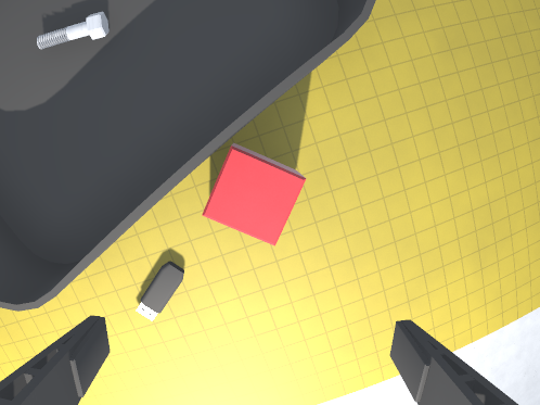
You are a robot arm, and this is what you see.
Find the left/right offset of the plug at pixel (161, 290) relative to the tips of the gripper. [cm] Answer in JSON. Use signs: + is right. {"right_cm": -6.2}
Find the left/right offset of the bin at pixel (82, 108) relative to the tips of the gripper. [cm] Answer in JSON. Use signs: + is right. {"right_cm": -11.2}
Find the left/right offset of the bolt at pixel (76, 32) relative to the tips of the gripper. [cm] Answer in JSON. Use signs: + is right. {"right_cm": -11.2}
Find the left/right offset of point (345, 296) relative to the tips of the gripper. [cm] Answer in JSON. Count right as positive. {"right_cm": 6.7}
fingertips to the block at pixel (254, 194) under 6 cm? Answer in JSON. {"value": false}
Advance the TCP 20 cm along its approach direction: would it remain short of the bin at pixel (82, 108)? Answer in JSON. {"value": false}
